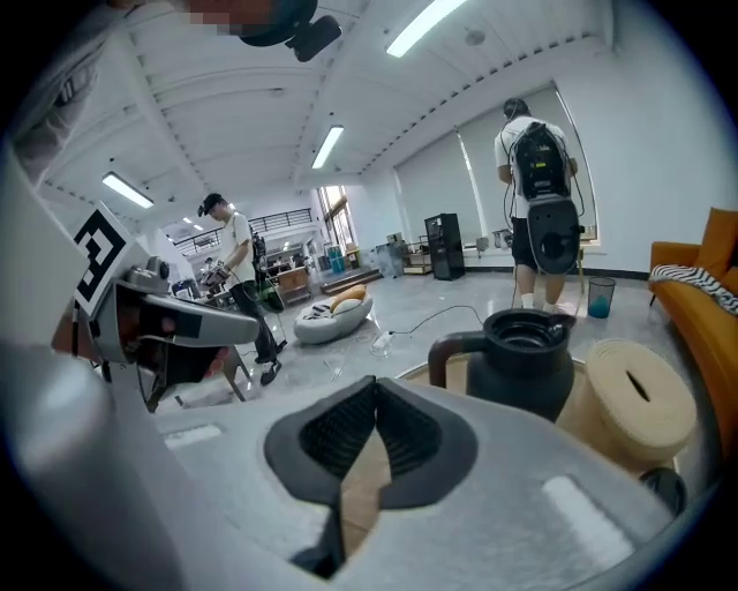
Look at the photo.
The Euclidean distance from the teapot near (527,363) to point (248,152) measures 3.81 m.
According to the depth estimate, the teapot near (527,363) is 0.13 m from the camera.
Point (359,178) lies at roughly 4.39 m from the camera.
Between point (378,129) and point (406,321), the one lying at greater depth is point (378,129).
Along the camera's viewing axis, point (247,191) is 3.16 m out.
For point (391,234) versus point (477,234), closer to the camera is point (477,234).
